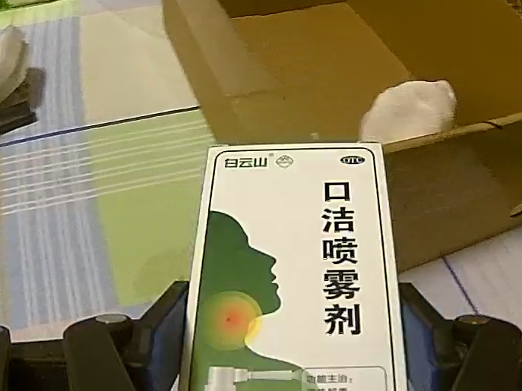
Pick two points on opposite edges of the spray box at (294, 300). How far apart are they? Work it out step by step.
Actual span: about 5.3 cm
Opposite edges: (188, 302), (399, 300)
Span in the image = sqrt((399 - 188)^2 + (302 - 300)^2) = 211 px
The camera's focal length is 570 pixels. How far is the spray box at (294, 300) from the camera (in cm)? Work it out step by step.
Depth = focal length * actual span / span in the image = 570 * 5.3 / 211 = 14.3 cm
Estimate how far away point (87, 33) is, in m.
0.538
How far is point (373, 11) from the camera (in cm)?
58.0
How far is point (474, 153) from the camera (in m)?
0.309
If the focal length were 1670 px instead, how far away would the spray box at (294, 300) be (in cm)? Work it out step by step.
Depth = focal length * actual span / span in the image = 1670 * 5.3 / 211 = 41.9 cm
